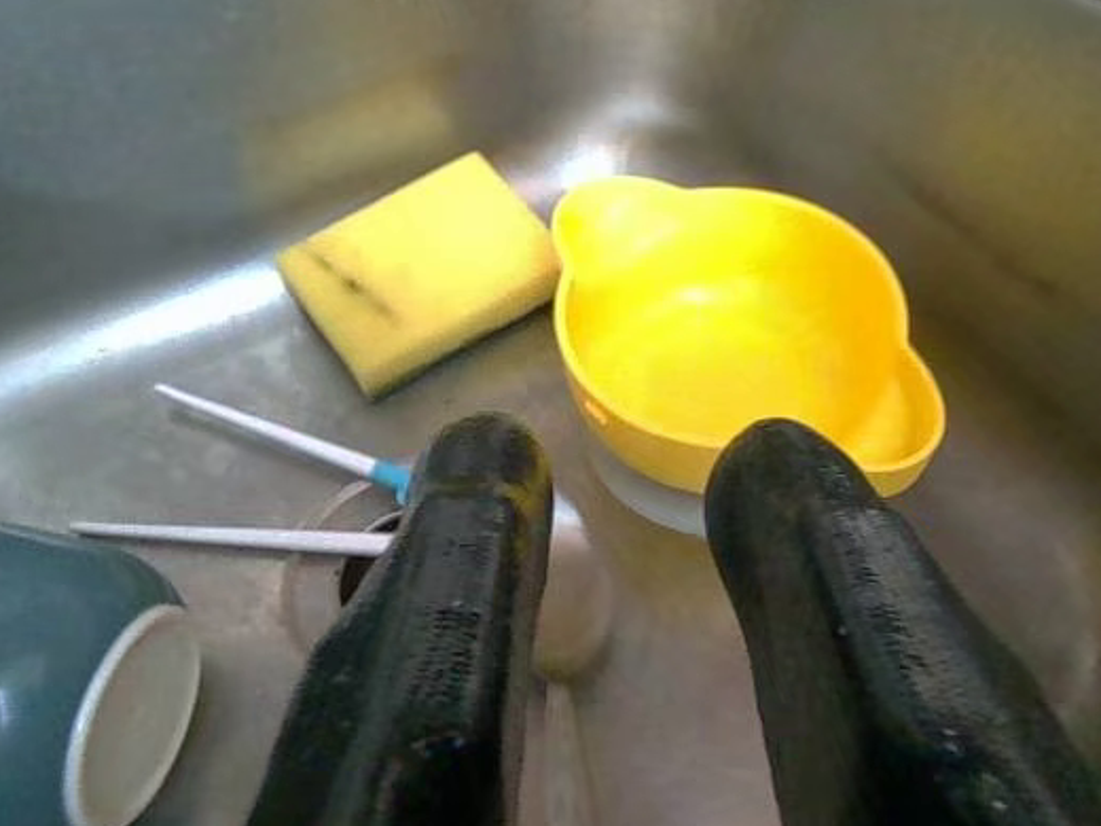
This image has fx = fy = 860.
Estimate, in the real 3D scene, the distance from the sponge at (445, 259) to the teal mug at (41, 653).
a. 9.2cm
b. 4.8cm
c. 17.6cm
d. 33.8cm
c. 17.6cm
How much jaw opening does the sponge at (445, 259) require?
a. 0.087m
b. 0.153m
a. 0.087m
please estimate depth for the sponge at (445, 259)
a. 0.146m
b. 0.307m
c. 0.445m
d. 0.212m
b. 0.307m
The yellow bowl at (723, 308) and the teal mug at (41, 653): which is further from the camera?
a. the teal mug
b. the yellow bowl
b. the yellow bowl
